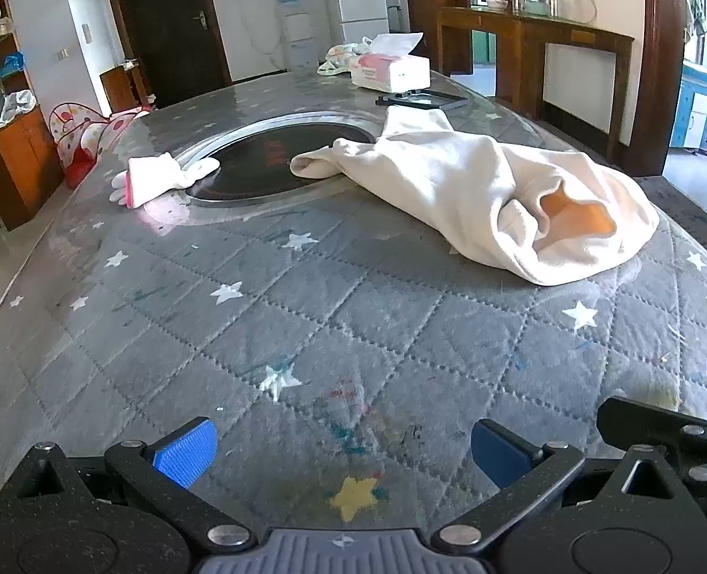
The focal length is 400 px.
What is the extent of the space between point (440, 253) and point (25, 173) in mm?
3497

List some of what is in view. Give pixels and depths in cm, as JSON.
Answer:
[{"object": "tissue box", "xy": [390, 72], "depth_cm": 56.1}, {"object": "pink cuff", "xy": [156, 184], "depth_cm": 39.8}, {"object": "cream sweatshirt", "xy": [470, 195], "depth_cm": 25.7}, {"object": "round dark inset", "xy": [278, 163], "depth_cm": 42.9}, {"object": "long table", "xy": [246, 323], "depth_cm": 23.6}]

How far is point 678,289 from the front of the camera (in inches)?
8.57

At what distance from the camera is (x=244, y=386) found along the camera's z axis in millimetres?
201

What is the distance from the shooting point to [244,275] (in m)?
0.274

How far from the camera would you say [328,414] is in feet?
0.600

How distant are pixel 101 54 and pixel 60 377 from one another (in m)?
4.018

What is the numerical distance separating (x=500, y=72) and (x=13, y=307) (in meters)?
3.142

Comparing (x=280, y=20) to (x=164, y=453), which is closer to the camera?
(x=164, y=453)

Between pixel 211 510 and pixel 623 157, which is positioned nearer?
pixel 211 510

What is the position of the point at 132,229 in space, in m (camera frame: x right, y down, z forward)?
(-0.226, -0.064, 0.362)

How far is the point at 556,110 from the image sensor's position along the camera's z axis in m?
2.166

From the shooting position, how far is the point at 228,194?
38.4 cm

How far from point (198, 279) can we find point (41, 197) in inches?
135.55

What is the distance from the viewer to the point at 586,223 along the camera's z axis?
220mm

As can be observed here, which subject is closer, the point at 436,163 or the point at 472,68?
the point at 436,163

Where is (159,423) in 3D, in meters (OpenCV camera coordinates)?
(-0.105, 0.072, 0.187)

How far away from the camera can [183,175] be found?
0.416 m
